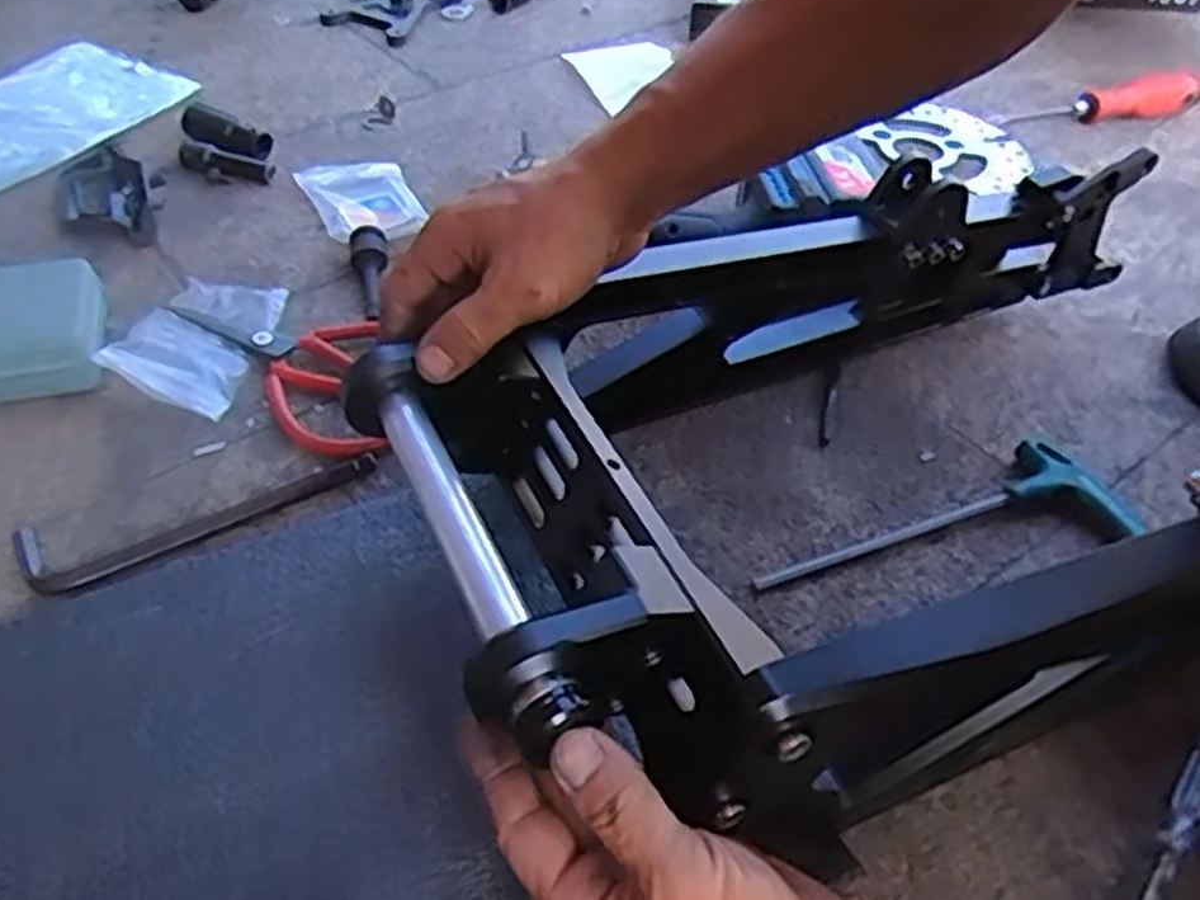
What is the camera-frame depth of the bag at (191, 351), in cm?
60.4
